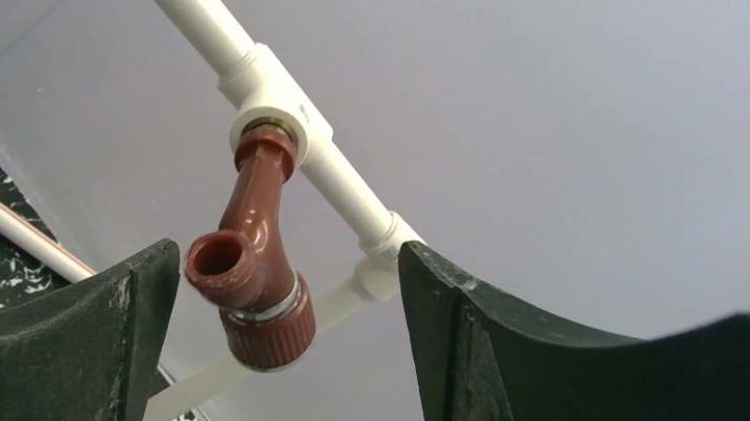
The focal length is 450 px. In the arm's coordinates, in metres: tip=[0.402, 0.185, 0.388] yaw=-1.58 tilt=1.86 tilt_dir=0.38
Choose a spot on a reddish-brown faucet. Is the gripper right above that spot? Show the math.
Reddish-brown faucet: pixel (241, 274)
Where the gripper would land: (274, 257)
Gap right in the image ≈ -0.011 m
Gap up in the image ≈ -0.024 m
Image right, in the arm's axes = (cos(yaw), sin(yaw)) = (cos(-1.58), sin(-1.58)) = (-0.009, -1.000)
Image up, in the arm's axes = (-sin(yaw), cos(yaw)) = (1.000, -0.009)
Move = gap right × image right + gap up × image up = -0.011 × (-0.009, -1.000) + (-0.024) × (1.000, -0.009) = (-0.024, 0.011) m
Goal = tip + move = (0.402, 0.185) + (-0.024, 0.011) = (0.378, 0.196) m
Distance to move = √((-0.024)² + 0.011²) = 0.026 m
Lined up (within 0.02 m)? 0.026 ≥ 0.02, so no
